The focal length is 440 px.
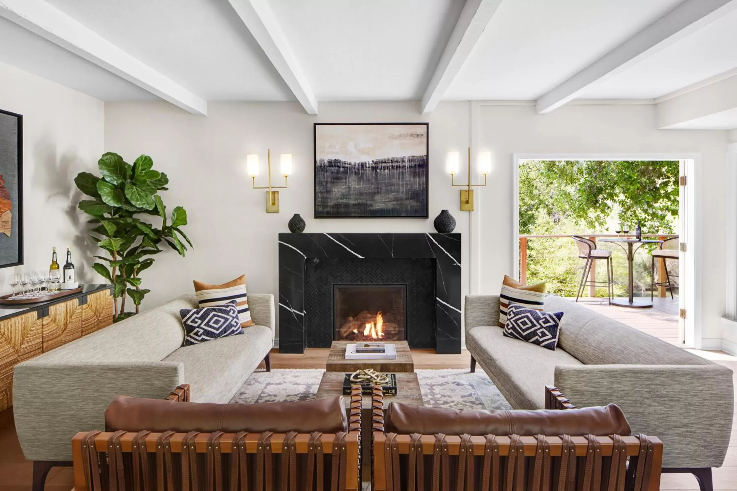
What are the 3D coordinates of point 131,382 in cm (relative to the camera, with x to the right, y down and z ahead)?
(-106, 61, 195)

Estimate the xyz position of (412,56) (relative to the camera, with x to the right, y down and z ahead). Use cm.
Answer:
(31, -132, 304)

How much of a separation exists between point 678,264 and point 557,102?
13.3 ft

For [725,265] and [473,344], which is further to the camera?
[725,265]

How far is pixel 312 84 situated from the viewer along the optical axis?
3.68 m

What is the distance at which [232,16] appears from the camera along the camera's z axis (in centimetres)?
239

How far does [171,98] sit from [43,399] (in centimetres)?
255

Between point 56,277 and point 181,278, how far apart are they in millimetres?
1112

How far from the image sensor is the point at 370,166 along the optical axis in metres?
4.27

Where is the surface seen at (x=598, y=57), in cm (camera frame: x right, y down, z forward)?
(162, -132, 307)

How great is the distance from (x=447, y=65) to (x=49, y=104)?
3.20 meters

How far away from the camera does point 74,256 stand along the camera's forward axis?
391 centimetres

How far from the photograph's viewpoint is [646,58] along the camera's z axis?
287cm

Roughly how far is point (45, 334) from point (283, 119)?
8.63 feet

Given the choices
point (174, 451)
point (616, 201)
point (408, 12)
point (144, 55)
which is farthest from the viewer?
point (616, 201)

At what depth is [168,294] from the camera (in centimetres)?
437

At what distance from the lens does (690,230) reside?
14.0ft

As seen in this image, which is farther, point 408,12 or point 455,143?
point 455,143

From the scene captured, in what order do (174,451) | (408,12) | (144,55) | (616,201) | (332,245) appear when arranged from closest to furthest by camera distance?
(174,451) → (408,12) → (144,55) → (332,245) → (616,201)

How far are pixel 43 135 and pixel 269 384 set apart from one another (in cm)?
269

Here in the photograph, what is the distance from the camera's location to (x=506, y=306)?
3459 mm

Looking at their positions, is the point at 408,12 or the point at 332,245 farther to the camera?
the point at 332,245

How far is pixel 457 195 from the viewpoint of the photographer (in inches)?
168
